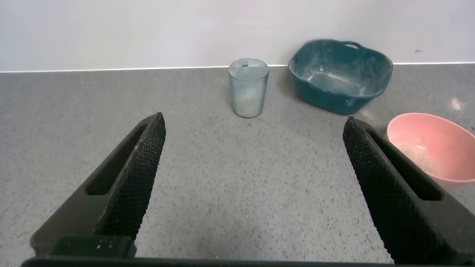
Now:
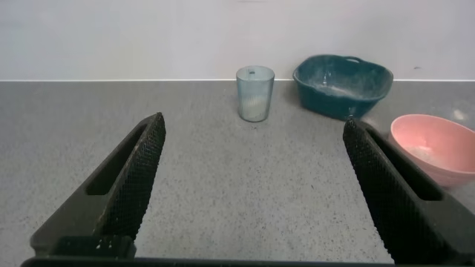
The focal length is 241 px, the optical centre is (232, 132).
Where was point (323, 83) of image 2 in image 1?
[320, 70]
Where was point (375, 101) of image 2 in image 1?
[373, 96]
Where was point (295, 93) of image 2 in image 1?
[289, 81]
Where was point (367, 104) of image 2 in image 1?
[365, 100]
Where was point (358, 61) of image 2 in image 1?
[357, 47]
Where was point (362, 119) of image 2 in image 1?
[359, 112]
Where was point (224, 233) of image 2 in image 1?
[221, 243]
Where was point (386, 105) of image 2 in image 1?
[383, 95]
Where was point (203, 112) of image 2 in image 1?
[196, 106]
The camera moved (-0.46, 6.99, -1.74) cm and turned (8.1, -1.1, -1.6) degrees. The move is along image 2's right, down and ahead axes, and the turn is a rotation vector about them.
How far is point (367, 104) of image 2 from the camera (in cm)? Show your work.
Same point in image 1: (365, 100)
Lens distortion: small
Without the rotation = (365, 100) rotated by (-8.1, 1.1, 1.6) degrees = (370, 138)
Disparity in y = 138 − 104 = 34 px
Pixels from centre = 138 − 132 = 6 px
Depth = (focal length × move down − pixels from centre × move ahead) / disparity = (241 × 6.99 − 6 × (-1.74)) / 34 = (1684.59 − (-10.44)) / 34 = 1695.03 / 34 = 49.9 cm
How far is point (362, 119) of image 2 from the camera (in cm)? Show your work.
Same point in image 1: (359, 112)
Lens distortion: small
Without the rotation = (359, 112) rotated by (-8.1, 1.1, 1.6) degrees = (365, 150)
Disparity in y = 150 − 119 = 31 px
Pixels from centre = 150 − 132 = 18 px
Depth = (focal length × move down − pixels from centre × move ahead) / disparity = (241 × 6.99 − 18 × (-1.74)) / 31 = (1684.59 − (-31.32)) / 31 = 1715.91 / 31 = 55.4 cm
